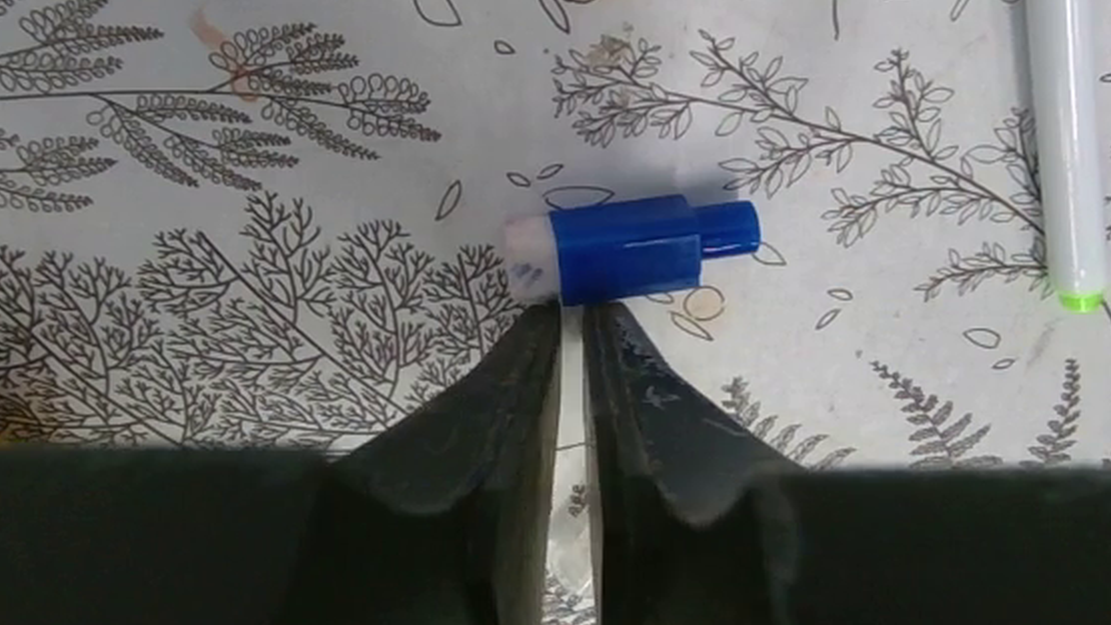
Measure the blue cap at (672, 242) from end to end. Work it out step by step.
Actual size ~ 3.4 cm
Edges: (558, 259), (759, 230)
Size in the image = sqrt((759 - 558)**2 + (259 - 230)**2) = 203 px
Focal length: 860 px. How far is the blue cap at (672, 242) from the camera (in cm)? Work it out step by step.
Depth = focal length * actual size / size in the image = 860 * 3.4 / 203 = 14.4 cm
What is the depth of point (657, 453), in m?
0.082
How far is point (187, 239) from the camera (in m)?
0.136
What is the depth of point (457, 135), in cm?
13.5
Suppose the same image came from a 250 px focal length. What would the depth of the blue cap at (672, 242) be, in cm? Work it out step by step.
Depth = focal length * actual size / size in the image = 250 * 3.4 / 203 = 4.2 cm
